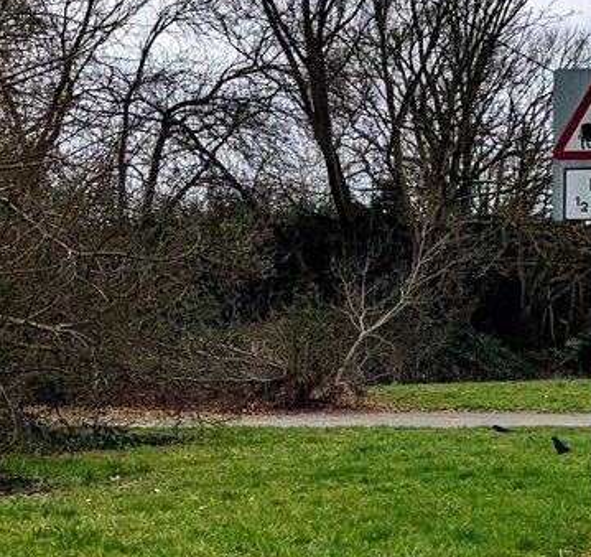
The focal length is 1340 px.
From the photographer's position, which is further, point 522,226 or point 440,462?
point 522,226

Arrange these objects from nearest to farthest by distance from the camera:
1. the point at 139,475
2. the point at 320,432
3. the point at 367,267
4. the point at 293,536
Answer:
the point at 293,536 → the point at 139,475 → the point at 320,432 → the point at 367,267

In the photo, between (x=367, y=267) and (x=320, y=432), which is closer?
(x=320, y=432)

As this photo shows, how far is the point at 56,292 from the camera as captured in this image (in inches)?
572

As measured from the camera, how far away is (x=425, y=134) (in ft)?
116

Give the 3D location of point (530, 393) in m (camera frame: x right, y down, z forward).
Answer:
(4.70, 2.28, 27.29)

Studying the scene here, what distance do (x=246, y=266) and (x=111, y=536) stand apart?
47.4ft

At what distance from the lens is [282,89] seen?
3282 cm

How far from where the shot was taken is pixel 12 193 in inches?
509

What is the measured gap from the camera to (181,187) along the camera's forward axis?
2679 cm

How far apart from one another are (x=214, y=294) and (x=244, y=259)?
1271 millimetres

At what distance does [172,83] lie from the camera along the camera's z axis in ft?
99.9

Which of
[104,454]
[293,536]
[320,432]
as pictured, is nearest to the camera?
[293,536]

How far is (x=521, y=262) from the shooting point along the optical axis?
3709cm

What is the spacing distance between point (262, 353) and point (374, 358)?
410 centimetres

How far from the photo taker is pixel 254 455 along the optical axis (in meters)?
14.8

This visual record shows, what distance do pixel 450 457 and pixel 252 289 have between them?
14.8m

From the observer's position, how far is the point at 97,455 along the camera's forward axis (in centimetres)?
1546

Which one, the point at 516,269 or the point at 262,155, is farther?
the point at 516,269

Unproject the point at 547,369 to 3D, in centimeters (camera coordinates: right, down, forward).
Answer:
(722, 261, 3920)

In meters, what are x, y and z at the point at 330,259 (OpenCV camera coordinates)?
(0.91, -0.50, 35.56)

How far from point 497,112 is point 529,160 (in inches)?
69.7

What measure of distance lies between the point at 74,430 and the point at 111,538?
7481 millimetres
